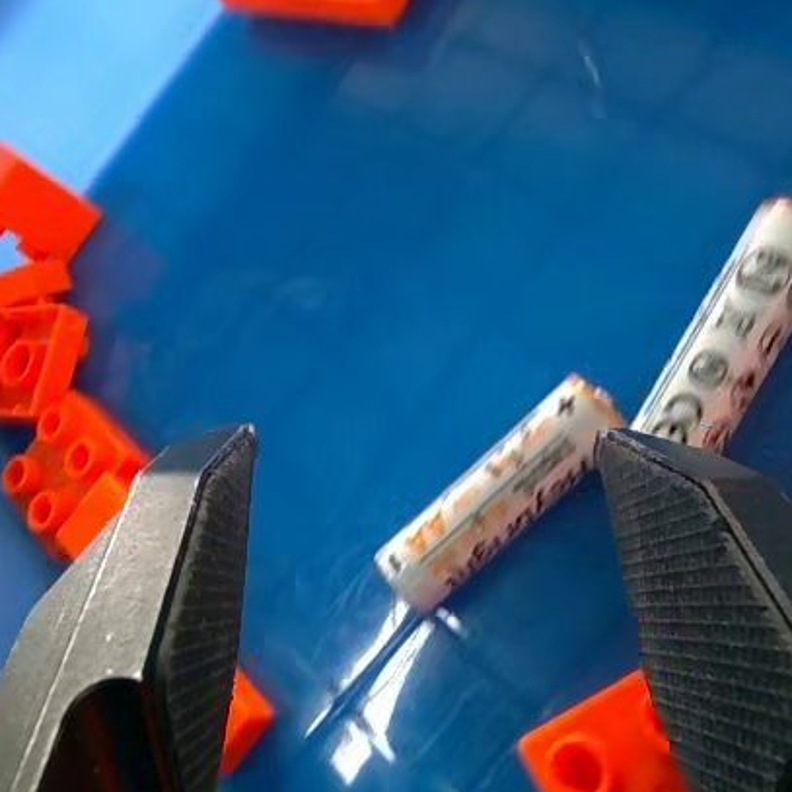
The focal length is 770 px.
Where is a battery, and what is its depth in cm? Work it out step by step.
Position in the image: (545, 456)
Opposite edges: (397, 590), (608, 397)
Span in the image = sqrt((608 - 397)**2 + (590 - 397)**2) = 286 px
True span ~ 4.9 cm
Distance = focal length * true span / span in the image = 770 * 4.9 / 286 = 13.2 cm
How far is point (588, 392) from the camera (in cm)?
12.6
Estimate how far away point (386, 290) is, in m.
0.167
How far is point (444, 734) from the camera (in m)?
0.128
